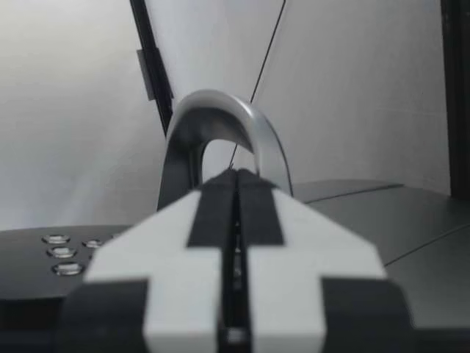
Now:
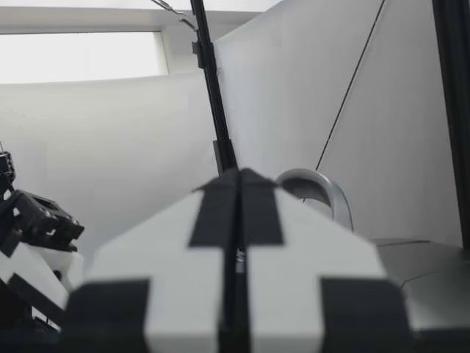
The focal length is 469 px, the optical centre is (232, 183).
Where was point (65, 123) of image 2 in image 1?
out of view
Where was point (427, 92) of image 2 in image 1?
out of view
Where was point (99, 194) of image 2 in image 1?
[1, 120]
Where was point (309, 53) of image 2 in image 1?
out of view
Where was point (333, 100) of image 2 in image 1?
out of view
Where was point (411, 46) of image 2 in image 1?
out of view
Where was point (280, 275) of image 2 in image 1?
moved
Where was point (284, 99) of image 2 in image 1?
out of view
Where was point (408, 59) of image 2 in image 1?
out of view
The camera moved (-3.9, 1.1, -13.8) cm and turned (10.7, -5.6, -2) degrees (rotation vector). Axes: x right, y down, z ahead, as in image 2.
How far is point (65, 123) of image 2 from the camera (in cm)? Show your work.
Match in image 1: out of view, so can't triangulate
Depth by eye ≈ 99.5 cm
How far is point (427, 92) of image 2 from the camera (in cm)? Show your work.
Match in image 1: out of view, so can't triangulate
Depth by eye ≈ 57.5 cm
